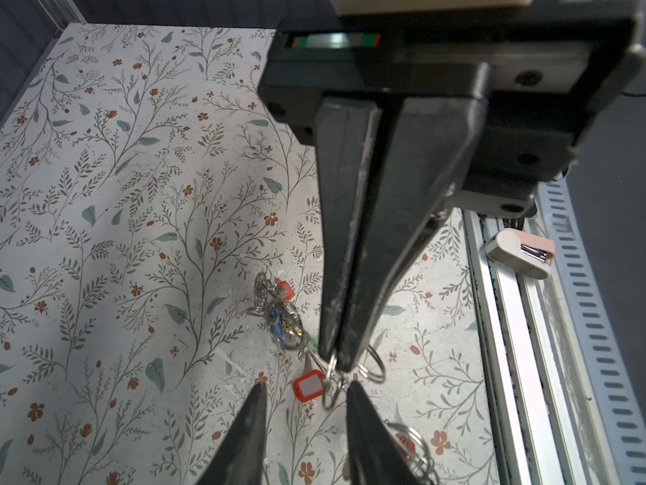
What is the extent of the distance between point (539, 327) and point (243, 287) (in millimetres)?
336

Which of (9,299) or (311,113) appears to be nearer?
(311,113)

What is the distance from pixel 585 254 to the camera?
35.2cm

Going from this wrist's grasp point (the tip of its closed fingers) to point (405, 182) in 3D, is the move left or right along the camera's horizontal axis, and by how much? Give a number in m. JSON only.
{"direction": "right", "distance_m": 0.030}

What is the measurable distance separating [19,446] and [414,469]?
1.281ft

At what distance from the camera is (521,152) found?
0.093m

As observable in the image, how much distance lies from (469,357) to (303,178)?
11.11 inches

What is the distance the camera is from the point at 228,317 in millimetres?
307

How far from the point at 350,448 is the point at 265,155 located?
368mm

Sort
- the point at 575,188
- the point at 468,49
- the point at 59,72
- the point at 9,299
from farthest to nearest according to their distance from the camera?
the point at 59,72 > the point at 575,188 > the point at 9,299 > the point at 468,49

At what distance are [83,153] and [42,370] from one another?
11.16 inches

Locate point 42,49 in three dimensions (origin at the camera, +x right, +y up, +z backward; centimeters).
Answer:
(-54.3, 34.8, -48.7)

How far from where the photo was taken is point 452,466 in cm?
26.6

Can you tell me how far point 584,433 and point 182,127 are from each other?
1.955ft

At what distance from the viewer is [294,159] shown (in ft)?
1.288

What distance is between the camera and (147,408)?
0.270 meters

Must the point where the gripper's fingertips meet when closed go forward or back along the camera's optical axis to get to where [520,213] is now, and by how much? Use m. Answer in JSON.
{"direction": "forward", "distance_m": 0.021}

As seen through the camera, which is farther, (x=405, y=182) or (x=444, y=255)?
(x=444, y=255)

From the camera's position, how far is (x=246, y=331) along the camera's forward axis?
30.2cm

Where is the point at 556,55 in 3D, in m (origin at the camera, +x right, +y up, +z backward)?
(0.056, 0.042, -0.070)

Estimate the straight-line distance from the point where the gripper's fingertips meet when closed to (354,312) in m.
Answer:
0.036

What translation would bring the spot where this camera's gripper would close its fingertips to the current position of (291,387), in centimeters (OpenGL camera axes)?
(-2.6, -9.1, -19.0)

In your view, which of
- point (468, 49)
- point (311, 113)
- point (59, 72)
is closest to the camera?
point (468, 49)

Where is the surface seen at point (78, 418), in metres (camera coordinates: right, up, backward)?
(-0.254, -0.170, -0.263)

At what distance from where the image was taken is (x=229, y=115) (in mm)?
421

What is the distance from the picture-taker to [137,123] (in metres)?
0.409

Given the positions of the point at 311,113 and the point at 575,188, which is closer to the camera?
the point at 311,113
